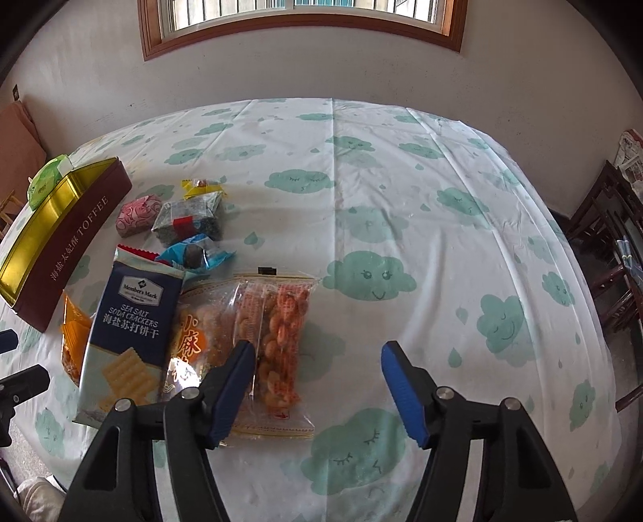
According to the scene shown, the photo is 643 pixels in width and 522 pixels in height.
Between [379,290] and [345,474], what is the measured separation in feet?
0.410

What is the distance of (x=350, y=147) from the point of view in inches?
11.57

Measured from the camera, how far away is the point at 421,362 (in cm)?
14.3

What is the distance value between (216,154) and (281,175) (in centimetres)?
11.8

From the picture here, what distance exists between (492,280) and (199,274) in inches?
9.35

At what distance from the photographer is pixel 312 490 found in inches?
3.90

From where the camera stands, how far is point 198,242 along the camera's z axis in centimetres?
15.5

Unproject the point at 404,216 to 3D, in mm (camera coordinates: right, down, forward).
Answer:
(83, -58, 218)

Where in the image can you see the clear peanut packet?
(277, 341)

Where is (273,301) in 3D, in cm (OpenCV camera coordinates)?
(-2.5, 1.4, 14.0)

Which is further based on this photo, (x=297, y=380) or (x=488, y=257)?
(x=488, y=257)

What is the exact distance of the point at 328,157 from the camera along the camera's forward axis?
0.275 metres

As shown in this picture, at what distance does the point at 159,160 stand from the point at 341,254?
0.323 m

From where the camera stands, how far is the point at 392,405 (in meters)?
0.128

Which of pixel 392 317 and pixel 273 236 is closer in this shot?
pixel 392 317

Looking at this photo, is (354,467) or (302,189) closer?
(354,467)

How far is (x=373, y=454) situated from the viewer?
4.36 inches

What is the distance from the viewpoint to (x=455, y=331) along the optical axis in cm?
15.4
